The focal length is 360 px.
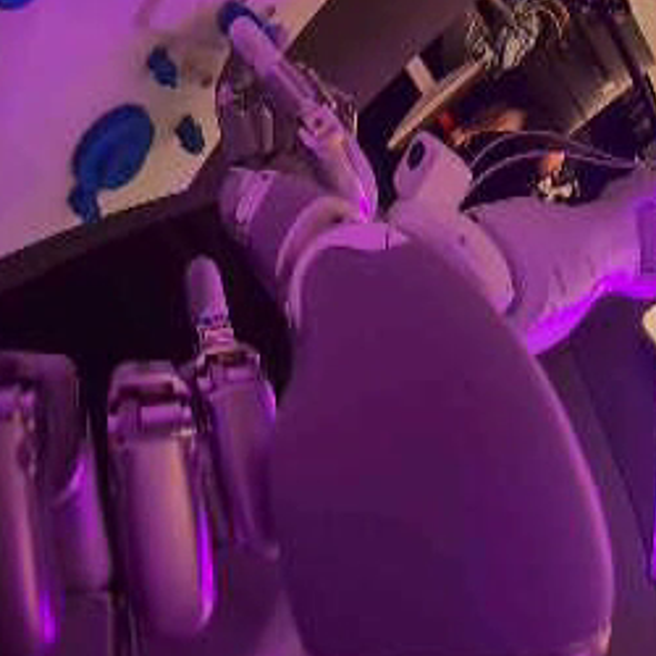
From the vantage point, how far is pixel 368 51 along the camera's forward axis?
41.3 centimetres

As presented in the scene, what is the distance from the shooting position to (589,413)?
67.24 inches

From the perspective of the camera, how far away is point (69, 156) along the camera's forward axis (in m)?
0.176

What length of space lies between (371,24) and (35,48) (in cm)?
35.3

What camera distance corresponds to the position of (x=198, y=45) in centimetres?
19.1

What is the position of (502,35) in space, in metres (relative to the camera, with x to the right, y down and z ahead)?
(0.654, -0.859, 1.050)

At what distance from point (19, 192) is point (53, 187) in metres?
0.028

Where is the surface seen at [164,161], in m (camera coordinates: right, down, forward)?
(-0.145, -0.119, 0.281)

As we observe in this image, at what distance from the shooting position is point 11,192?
152 millimetres

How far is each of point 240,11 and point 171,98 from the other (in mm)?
77

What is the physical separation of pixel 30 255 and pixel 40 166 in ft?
0.327

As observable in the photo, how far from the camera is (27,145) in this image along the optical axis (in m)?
0.139

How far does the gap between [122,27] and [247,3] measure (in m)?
0.086

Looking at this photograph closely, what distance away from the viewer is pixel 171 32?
6.43 inches

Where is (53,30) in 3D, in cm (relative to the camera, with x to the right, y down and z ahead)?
(-11.9, -10.6, 10.5)

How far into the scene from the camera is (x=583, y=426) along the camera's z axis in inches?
66.83

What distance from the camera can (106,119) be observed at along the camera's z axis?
0.577 feet
